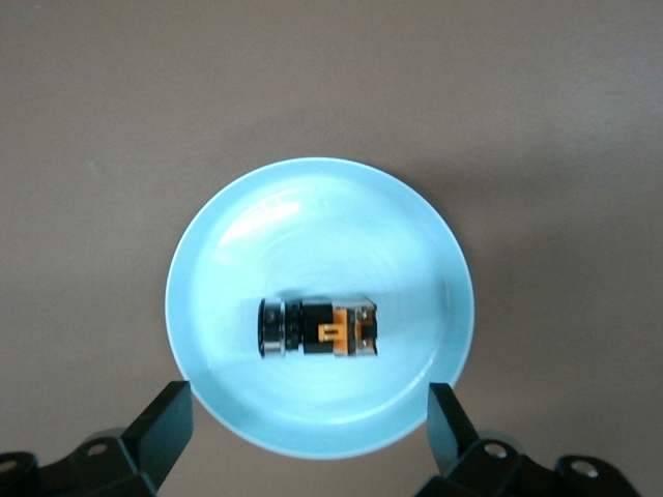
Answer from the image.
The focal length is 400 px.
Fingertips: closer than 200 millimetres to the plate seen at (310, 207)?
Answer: yes
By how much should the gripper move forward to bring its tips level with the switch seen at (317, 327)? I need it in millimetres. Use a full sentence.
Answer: The switch seen at (317, 327) lies ahead of the gripper tips, along the gripper axis, by 60 millimetres.
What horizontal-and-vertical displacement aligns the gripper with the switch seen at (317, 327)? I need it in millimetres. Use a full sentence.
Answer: Aiming the tool tip at the switch seen at (317, 327) without moving forward requires 1 millimetre to the right and 16 millimetres up.
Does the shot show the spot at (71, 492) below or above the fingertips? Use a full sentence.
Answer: In the shot, the spot at (71, 492) is below the fingertips.
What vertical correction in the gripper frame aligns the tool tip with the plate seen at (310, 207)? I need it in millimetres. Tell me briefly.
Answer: Shift 82 millimetres up.
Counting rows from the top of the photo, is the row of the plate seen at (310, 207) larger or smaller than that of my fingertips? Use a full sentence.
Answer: The row number is smaller for the plate seen at (310, 207).
